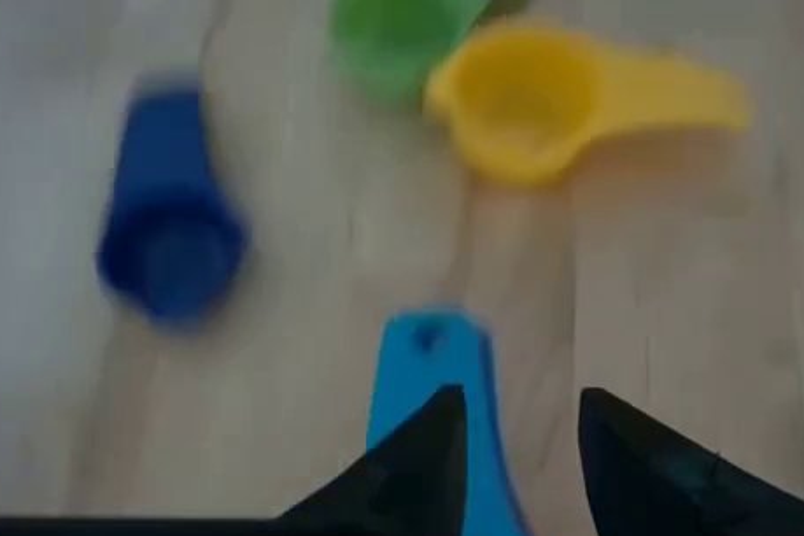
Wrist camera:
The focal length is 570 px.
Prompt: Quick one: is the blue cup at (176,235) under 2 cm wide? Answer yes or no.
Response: no

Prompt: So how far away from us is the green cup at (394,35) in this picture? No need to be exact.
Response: 26 cm

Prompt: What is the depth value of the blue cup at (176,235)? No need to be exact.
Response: 22 cm

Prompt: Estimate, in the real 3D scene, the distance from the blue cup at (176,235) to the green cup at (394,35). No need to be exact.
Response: 13 cm

